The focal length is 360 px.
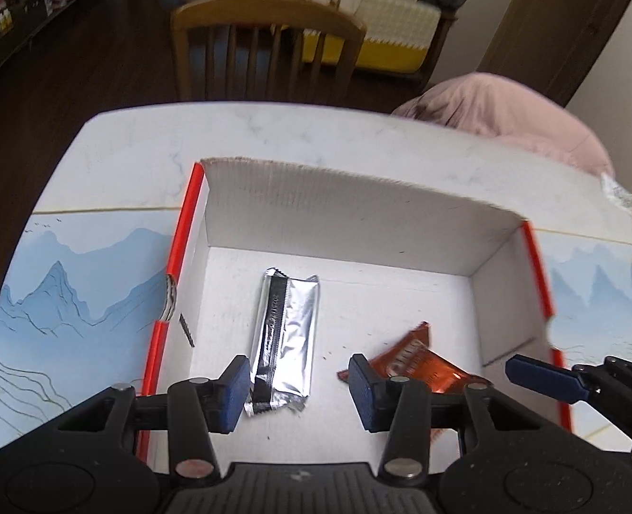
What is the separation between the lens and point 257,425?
0.810ft

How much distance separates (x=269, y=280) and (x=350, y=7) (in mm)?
1660

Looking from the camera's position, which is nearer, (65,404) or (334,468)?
(334,468)

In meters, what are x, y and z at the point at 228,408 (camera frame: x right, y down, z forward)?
(-0.026, 0.045, 0.098)

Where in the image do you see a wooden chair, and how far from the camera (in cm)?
(265, 12), 66.6 cm

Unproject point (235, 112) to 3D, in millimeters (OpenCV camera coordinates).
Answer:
(-103, -190, 432)

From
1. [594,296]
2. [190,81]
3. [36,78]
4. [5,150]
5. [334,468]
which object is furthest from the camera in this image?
[36,78]

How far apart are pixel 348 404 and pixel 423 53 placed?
6.319 ft

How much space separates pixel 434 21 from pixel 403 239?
5.769 ft

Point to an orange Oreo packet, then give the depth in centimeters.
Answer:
(417, 366), 24.2 centimeters

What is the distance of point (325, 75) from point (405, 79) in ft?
1.572

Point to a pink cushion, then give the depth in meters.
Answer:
(503,112), 0.652 meters

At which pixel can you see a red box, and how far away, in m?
[179, 246], 0.201 m

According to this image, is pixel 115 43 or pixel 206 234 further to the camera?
pixel 115 43

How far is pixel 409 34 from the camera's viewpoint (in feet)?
5.093

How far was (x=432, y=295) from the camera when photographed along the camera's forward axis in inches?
13.37

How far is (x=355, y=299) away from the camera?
32.1 cm

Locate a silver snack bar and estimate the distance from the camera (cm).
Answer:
(286,338), 26.5 cm

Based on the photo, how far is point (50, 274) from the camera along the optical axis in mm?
273

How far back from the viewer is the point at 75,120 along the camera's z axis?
137.2 cm

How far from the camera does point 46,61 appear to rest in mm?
1647

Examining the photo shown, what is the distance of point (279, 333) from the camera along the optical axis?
26.6 centimetres
